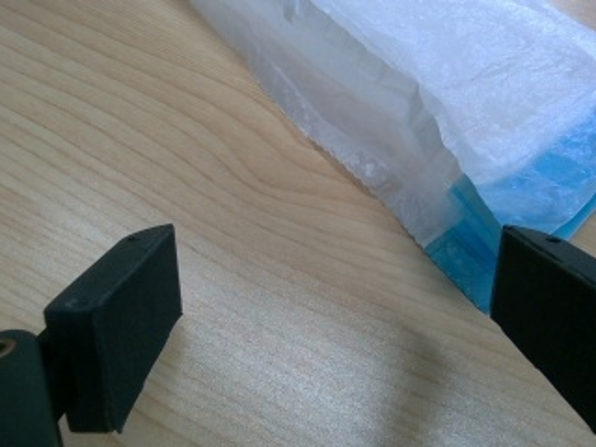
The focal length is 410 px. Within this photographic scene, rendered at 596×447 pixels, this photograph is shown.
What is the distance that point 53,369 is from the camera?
6.2 cm

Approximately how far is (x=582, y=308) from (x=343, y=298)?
6.5cm

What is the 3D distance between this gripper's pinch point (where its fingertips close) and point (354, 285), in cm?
2.1

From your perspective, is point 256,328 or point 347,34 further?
point 347,34

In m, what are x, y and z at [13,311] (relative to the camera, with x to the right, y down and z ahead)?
(-0.074, 0.023, 0.105)

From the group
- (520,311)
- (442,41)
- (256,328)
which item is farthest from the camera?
(442,41)

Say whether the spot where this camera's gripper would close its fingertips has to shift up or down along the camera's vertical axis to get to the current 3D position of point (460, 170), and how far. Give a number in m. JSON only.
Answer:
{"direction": "up", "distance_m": 0.022}

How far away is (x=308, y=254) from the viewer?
13.0cm

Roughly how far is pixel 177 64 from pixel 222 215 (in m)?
0.081

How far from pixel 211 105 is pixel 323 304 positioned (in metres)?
0.093

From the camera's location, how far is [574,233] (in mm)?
149

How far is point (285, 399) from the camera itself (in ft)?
0.344

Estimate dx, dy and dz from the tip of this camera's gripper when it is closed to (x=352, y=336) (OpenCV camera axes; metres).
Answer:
(0.007, 0.026, 0.005)

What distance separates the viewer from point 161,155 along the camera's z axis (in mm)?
143

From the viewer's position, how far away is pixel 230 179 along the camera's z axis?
0.466ft

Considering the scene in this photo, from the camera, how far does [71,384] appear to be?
0.210 ft

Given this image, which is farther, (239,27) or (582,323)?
(239,27)

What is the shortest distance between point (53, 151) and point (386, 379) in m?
0.129

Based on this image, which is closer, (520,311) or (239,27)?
(520,311)

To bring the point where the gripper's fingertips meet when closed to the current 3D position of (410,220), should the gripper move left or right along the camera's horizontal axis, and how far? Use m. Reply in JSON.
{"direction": "right", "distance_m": 0.030}

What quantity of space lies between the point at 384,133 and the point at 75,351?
11.7 cm

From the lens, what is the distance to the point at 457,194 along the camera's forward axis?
12.6 centimetres

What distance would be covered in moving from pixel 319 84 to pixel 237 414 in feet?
0.399

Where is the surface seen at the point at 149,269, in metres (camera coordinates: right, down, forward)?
(-0.029, 0.009, 0.079)

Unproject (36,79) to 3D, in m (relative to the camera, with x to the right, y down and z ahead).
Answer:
(-0.101, -0.056, 0.156)

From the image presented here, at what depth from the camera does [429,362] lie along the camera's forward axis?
11.6cm

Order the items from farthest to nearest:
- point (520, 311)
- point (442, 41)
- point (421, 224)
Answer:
point (442, 41)
point (421, 224)
point (520, 311)
